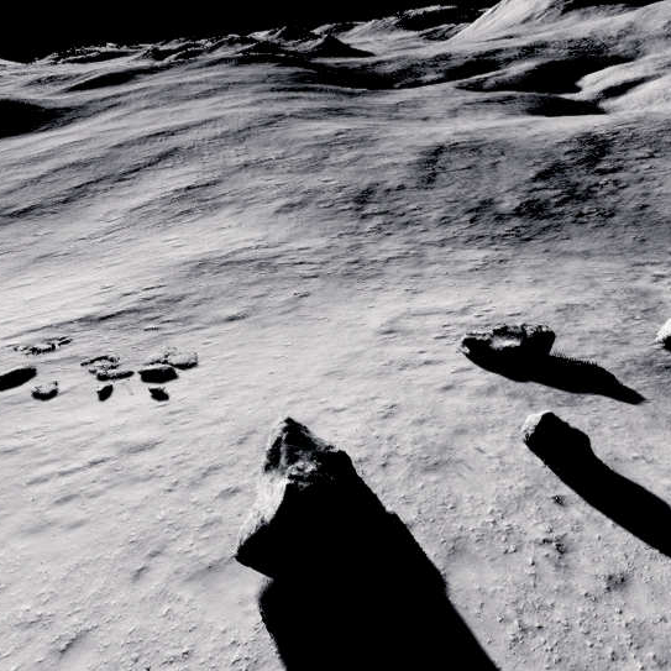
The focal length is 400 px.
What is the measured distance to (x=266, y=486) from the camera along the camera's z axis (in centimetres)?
711

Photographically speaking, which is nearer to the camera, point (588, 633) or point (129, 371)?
point (588, 633)

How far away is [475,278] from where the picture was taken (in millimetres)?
25814

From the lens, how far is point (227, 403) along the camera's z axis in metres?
13.2

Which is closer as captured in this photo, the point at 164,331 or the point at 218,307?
the point at 164,331

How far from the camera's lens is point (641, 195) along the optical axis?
37137 mm

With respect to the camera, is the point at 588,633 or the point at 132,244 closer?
the point at 588,633

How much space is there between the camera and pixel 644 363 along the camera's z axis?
52.1 ft

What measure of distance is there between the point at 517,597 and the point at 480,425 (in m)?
5.40

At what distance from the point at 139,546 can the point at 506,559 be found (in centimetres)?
753

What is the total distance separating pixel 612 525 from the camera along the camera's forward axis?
8.41 metres

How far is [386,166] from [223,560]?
1917 inches

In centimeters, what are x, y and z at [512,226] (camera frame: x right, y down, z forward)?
(1497, -914, 3397)

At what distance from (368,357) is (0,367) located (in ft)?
51.0

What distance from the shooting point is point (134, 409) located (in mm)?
13081

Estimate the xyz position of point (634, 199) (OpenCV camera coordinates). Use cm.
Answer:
(2727, -1231, 3665)

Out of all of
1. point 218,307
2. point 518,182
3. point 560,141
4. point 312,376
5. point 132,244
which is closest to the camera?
point 312,376

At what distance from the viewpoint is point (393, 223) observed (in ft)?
117

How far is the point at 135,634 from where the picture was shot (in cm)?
655

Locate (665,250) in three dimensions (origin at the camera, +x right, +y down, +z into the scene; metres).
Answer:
(24.64, -6.30, 29.80)

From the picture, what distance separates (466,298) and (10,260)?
43825 mm

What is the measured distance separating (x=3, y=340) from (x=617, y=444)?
26270 millimetres

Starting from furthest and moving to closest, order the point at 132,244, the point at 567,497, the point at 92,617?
the point at 132,244 → the point at 567,497 → the point at 92,617
